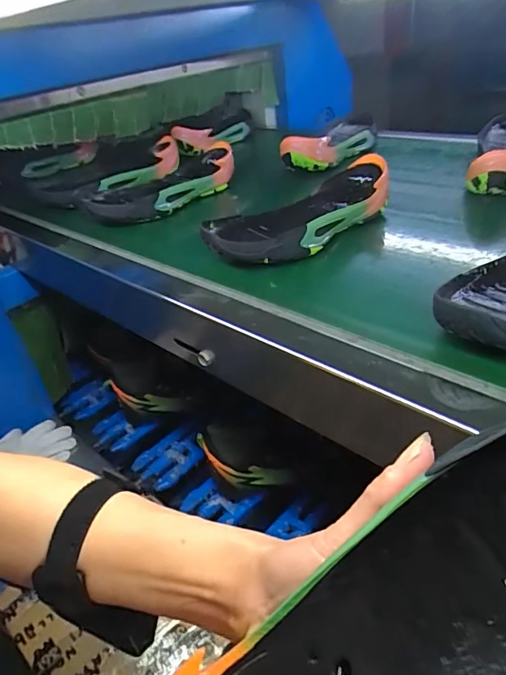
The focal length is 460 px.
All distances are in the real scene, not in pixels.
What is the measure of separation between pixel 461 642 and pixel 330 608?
1.94 inches

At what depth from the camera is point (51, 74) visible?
3.051ft

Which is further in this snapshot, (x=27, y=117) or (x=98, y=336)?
(x=98, y=336)

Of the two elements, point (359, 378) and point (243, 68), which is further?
point (243, 68)

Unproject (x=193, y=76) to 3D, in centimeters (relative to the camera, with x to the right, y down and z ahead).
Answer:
(-12.0, -52.3, 93.0)

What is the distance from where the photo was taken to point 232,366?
1.491 ft

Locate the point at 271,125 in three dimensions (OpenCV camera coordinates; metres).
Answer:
(0.046, -0.526, 1.151)

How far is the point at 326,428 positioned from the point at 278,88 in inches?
38.89

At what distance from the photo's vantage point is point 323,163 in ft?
2.49

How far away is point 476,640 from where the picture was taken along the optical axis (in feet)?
0.52

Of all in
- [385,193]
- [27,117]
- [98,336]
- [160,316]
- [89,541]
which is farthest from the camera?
[98,336]

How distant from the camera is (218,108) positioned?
103.3cm

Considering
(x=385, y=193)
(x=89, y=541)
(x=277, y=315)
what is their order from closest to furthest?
1. (x=89, y=541)
2. (x=277, y=315)
3. (x=385, y=193)

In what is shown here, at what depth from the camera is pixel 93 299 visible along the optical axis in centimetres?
60.6

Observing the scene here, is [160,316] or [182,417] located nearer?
[160,316]

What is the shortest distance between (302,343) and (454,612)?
239mm

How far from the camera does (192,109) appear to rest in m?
0.96

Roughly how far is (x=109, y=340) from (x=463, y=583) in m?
0.93

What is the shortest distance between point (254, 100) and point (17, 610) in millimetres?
1092

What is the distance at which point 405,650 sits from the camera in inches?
6.65

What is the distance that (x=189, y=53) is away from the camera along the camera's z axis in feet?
2.94

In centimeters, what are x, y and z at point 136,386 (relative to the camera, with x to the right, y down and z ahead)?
(-22.3, 9.4, 88.4)

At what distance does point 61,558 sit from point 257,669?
0.439 feet
